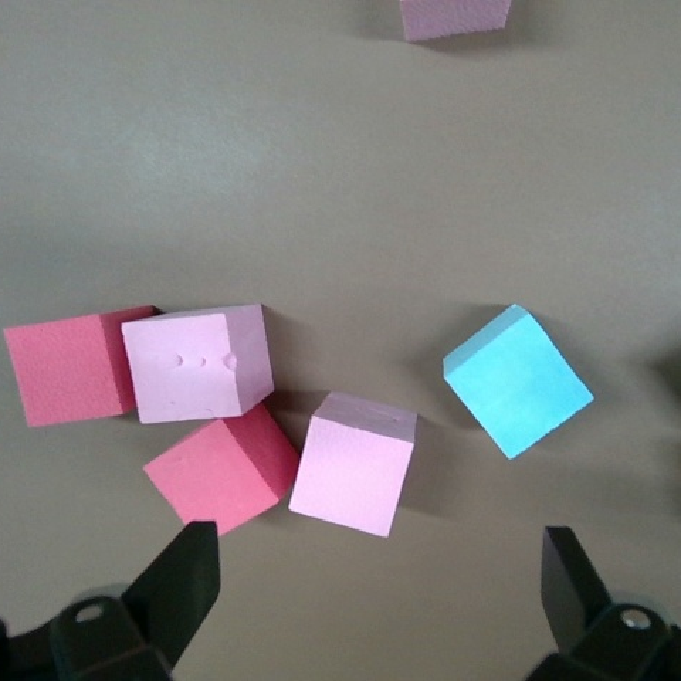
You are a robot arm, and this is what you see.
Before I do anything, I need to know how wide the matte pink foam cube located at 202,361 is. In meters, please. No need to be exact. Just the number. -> 0.08
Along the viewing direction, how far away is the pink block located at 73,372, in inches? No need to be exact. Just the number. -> 12
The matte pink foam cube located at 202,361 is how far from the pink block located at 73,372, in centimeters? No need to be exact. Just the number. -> 8
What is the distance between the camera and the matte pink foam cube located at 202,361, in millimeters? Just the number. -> 311
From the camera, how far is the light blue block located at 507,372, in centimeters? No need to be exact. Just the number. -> 30
